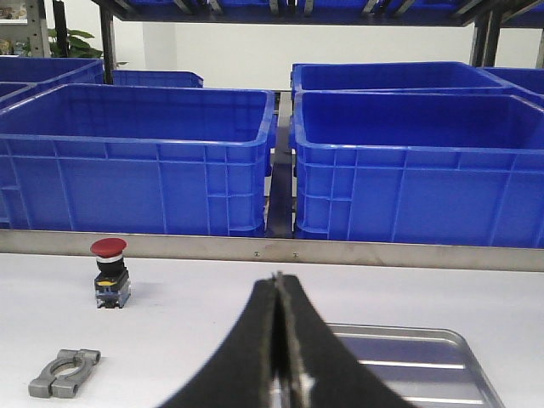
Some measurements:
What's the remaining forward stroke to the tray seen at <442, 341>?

0.257 metres

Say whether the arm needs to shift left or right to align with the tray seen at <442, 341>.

right

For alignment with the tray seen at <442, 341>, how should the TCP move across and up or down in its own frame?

right: 0.173 metres and down: 0.223 metres

